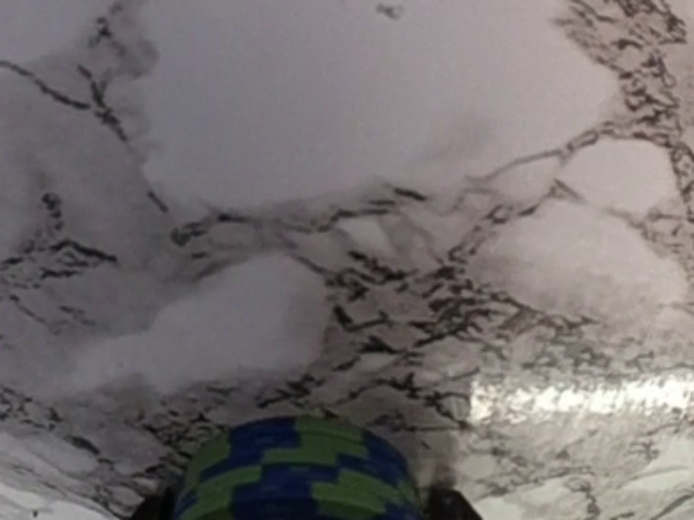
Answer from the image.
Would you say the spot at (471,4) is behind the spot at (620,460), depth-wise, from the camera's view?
no

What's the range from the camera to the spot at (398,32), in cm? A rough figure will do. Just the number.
6

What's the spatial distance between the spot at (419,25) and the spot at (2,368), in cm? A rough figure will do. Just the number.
8

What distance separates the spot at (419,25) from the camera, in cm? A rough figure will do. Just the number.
6

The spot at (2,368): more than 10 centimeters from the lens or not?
no

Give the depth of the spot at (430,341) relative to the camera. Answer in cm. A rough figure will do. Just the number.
8

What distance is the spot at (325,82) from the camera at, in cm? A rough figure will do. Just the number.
7

